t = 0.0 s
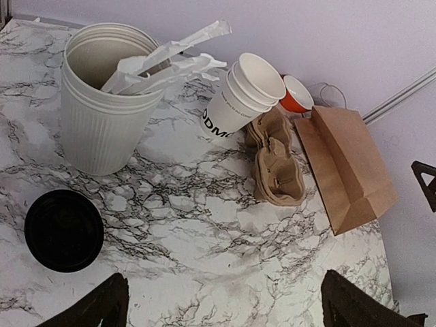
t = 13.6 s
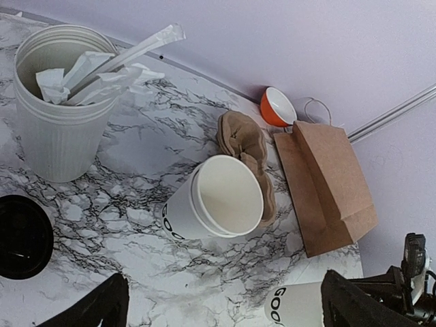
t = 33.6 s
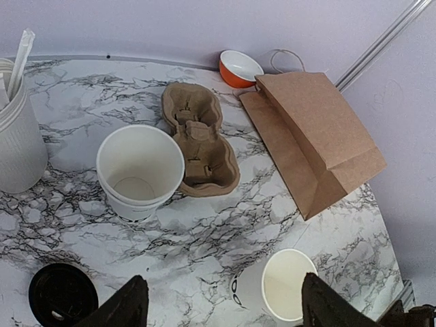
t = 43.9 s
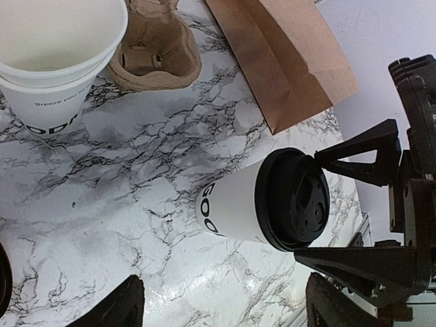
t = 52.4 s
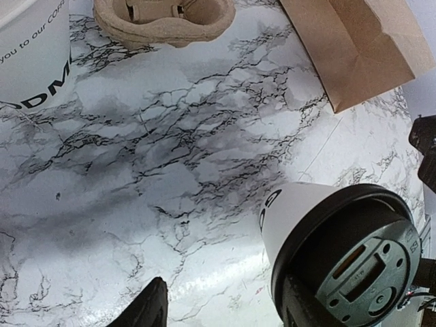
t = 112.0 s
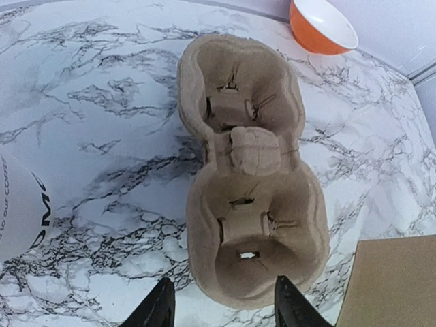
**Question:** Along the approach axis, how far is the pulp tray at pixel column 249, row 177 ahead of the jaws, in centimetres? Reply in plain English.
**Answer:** The pulp tray at pixel column 249, row 177: 7.7 centimeters.

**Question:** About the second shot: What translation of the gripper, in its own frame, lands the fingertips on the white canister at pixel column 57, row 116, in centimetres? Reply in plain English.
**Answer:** Move 12.5 centimeters left, 6.4 centimeters up and 8.1 centimeters forward.

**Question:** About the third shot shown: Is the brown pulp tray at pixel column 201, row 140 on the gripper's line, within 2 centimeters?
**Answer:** no

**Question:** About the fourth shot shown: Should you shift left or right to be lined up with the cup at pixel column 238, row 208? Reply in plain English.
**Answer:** Looks like right.

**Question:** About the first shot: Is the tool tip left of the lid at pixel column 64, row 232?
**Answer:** no

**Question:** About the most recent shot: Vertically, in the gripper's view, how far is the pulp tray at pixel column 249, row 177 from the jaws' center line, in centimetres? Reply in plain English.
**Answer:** The pulp tray at pixel column 249, row 177 is 1.6 centimeters up.

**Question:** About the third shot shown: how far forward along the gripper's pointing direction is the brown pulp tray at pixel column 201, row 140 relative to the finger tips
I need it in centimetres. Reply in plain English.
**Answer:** Around 27.7 centimeters to go.

